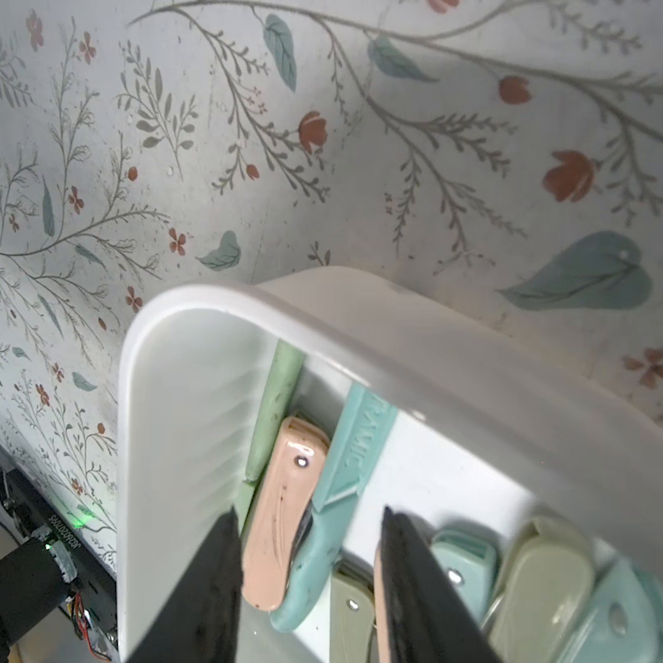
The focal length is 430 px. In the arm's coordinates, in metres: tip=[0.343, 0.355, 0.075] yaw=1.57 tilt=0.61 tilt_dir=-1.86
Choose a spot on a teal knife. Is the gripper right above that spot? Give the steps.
Teal knife: pixel (367, 418)
Spot straight below the gripper: (426, 401)
Error right in the image ≈ -0.018 m
Error up in the image ≈ -0.008 m
Image right, in the arm's axes = (cos(yaw), sin(yaw)) = (cos(1.57), sin(1.57)) = (0.001, 1.000)
Image up, in the arm's axes = (-sin(yaw), cos(yaw)) = (-1.000, 0.001)
Move = error right × image right + error up × image up = -0.018 × (0.001, 1.000) + (-0.008) × (-1.000, 0.001) = (0.008, -0.018) m
Target = tip + move = (0.343, 0.355) + (0.008, -0.018) = (0.351, 0.337) m
Distance to move = √(0.008² + (-0.018)²) = 0.01970 m
Lined up (within 0.02 m)? 0.01970 < 0.02, so yes
